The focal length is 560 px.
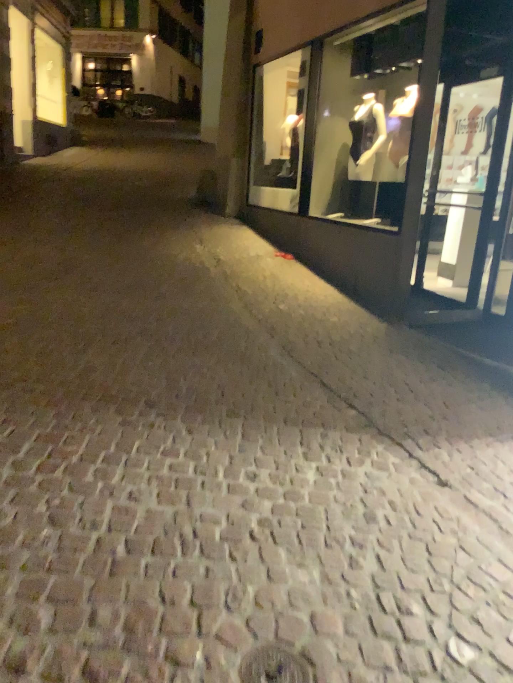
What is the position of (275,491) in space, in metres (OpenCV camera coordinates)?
(0.08, 0.66, 2.36)

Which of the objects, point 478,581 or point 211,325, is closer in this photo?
point 478,581

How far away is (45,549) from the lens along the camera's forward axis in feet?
5.94

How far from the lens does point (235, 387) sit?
3240mm

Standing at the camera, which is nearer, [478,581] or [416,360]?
[478,581]

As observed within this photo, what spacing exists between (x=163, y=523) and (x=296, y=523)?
20.1 inches

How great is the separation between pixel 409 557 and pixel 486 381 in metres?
1.96

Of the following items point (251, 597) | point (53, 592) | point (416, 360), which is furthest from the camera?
point (416, 360)

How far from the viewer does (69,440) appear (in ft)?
8.00

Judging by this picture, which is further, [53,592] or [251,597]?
[251,597]

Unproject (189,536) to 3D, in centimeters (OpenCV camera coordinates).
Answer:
(-23, 72, 200)

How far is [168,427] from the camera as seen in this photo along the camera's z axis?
2.70 metres

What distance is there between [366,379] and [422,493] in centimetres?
116

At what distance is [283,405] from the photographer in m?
3.12

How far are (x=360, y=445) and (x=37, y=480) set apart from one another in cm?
154

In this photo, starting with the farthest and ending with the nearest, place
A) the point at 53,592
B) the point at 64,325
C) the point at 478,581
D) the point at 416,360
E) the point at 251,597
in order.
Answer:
the point at 416,360, the point at 64,325, the point at 478,581, the point at 251,597, the point at 53,592

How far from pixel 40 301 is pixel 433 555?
3088mm

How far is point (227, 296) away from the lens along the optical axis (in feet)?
15.9

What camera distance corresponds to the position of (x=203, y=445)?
2602mm

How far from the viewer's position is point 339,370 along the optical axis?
366cm

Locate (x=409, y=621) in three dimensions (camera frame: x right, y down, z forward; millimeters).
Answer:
(481, 904, 1771)

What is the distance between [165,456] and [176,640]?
96 centimetres

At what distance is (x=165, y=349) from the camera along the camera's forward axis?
357 cm
